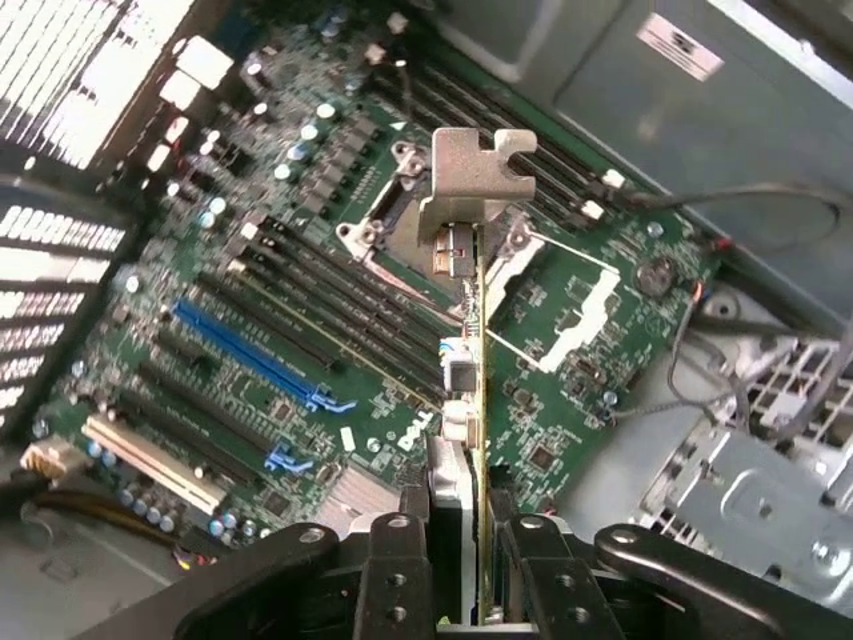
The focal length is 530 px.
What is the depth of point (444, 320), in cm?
30.1
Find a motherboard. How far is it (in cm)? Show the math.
Position in the image: (253, 390)
Opposite edges: (169, 195), (574, 476)
Size in the image = sqrt((574 - 169)^2 + (476 - 195)^2) = 493 px
Physical size: about 28.5 cm
Depth = focal length * physical size / size in the image = 530 * 28.5 / 493 = 30.6 cm
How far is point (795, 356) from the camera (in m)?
0.30
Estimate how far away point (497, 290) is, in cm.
29.1
